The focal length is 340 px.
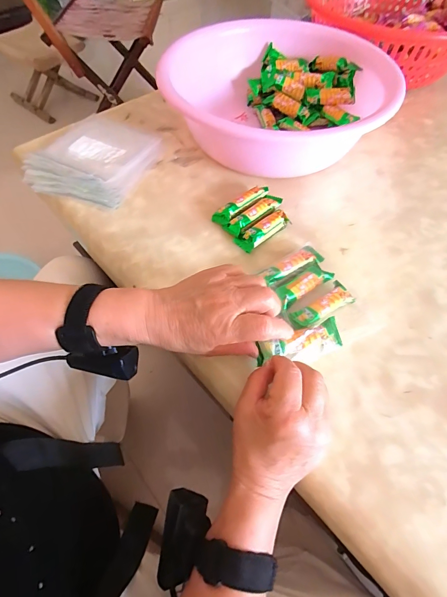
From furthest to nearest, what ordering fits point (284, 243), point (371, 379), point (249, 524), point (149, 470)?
1. point (149, 470)
2. point (284, 243)
3. point (371, 379)
4. point (249, 524)

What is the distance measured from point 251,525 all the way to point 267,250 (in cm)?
29.8

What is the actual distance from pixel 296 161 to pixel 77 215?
314 millimetres

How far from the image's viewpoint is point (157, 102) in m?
0.601

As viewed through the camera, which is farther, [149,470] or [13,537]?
[149,470]

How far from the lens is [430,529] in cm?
28.0

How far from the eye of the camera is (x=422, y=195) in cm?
50.1

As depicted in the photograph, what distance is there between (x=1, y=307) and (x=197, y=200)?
0.943ft

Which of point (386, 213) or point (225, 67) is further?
point (225, 67)

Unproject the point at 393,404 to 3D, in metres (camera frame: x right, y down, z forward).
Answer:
(0.169, 0.105, 0.333)

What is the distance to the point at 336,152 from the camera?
46.7 centimetres

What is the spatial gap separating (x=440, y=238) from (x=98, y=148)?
0.521 m

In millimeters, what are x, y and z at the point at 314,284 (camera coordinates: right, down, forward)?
(106, -16, 390)

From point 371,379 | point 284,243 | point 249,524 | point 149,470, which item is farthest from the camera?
point 149,470

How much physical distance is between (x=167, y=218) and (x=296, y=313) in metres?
0.219

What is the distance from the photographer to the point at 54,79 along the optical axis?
1332 mm

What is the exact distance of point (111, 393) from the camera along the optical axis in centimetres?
66.8

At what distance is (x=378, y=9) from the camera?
2.523 ft

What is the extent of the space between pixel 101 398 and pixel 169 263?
26.0 cm

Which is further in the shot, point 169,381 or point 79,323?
point 169,381

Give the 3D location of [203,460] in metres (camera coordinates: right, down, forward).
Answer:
(-0.045, 0.373, 0.772)

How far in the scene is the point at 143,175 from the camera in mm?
498

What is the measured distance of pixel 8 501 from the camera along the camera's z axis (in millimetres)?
227
